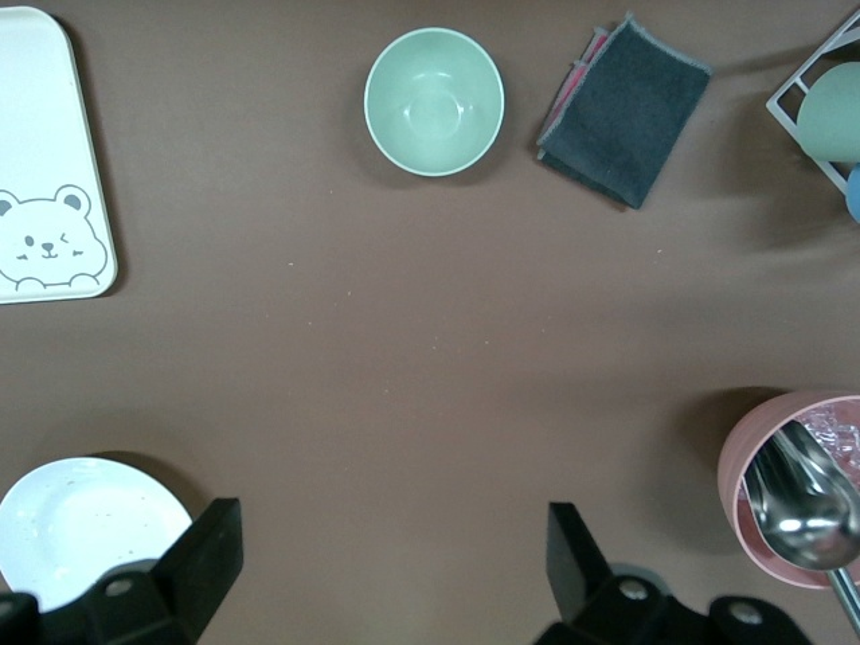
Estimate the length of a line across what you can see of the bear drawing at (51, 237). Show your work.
True size ~ 8.7 cm
Endpoints: (48, 198), (55, 285)
Size in the image = sqrt((55 - 48)**2 + (285 - 198)**2) = 87 px
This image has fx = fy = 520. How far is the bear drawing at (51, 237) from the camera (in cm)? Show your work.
Distance from the camera = focal length * true size / size in the image = 520 * 8.7 / 87 = 52.0 cm
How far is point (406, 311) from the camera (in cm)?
53.9
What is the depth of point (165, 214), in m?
0.519
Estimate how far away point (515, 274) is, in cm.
53.0
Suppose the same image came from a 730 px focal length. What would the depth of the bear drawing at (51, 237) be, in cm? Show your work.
Distance from the camera = focal length * true size / size in the image = 730 * 8.7 / 87 = 73.0 cm
